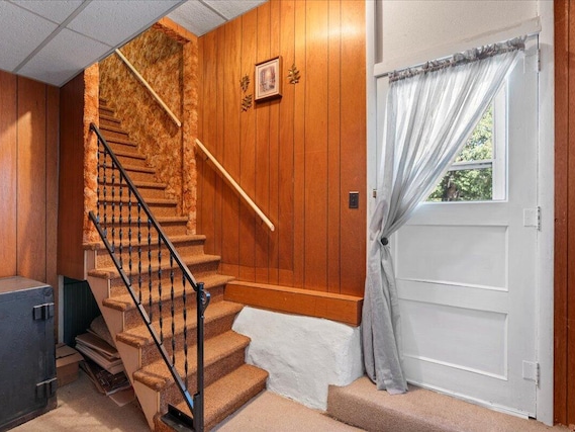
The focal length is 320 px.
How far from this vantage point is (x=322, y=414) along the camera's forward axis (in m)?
2.12

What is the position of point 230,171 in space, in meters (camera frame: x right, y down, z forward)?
(-0.54, -0.42, 3.00)

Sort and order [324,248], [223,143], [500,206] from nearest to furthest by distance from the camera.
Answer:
[500,206]
[324,248]
[223,143]

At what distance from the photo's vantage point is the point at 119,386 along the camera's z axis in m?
2.37

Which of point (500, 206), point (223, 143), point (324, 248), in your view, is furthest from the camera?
point (223, 143)

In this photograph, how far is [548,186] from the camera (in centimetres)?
175

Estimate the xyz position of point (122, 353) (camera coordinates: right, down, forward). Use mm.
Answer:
(-1086, 906, 2078)

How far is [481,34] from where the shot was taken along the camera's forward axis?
6.21 feet

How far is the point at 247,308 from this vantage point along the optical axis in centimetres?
267

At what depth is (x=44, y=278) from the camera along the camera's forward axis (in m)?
2.53

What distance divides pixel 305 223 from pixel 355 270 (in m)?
0.54

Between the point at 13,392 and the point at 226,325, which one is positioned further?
the point at 226,325

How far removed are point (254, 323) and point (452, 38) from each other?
2450 mm

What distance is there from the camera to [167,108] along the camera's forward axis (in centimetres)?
327

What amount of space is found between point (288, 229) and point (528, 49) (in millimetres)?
1915

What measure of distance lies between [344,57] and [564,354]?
2311 mm

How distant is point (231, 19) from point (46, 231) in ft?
8.20

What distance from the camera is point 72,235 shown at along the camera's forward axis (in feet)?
8.09

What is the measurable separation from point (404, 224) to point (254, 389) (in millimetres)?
1586

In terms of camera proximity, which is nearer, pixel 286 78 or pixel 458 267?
pixel 458 267

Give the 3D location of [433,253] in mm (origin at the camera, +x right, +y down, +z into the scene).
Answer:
(962, 248, 2092)

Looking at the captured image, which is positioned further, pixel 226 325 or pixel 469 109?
pixel 226 325

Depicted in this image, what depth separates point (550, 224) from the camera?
1.74 metres
